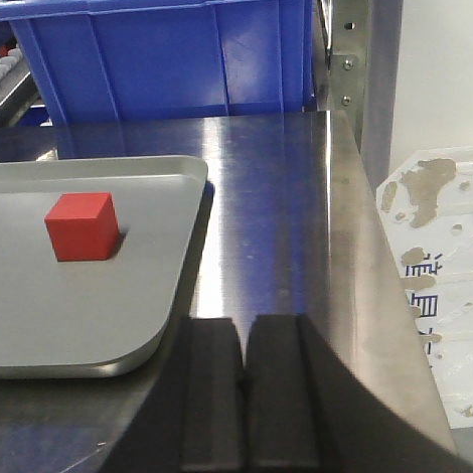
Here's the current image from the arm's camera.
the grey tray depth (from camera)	31.6cm.
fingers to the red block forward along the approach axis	20.4cm.
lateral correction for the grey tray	Left.
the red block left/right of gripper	Left.
